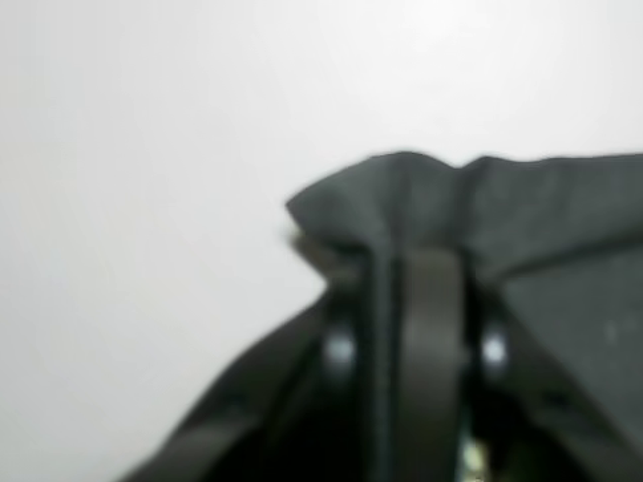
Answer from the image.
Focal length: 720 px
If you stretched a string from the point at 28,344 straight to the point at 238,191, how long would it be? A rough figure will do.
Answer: about 5 cm
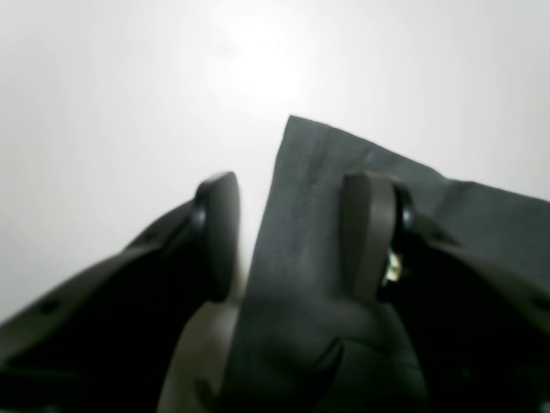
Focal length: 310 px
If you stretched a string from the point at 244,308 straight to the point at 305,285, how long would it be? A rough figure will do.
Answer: about 3 cm
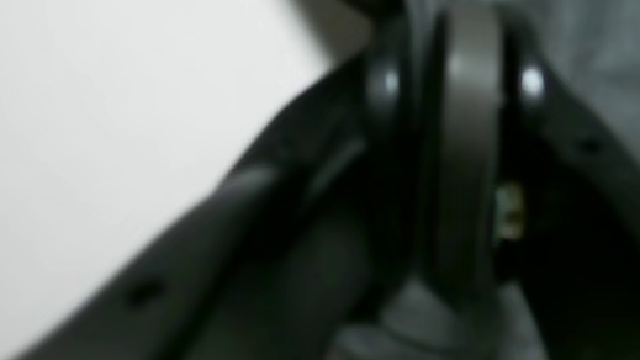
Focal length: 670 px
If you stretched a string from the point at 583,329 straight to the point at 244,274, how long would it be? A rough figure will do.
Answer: about 4 cm
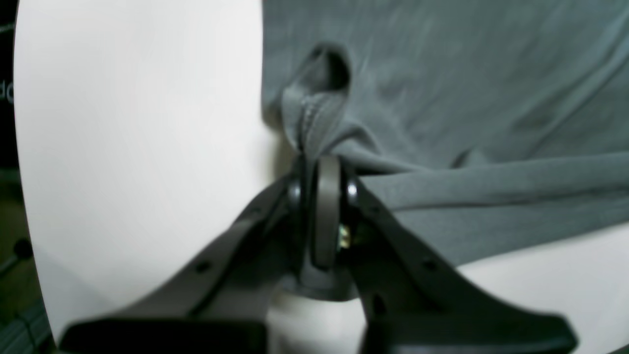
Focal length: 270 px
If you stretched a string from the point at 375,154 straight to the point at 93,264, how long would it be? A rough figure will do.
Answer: about 21 cm
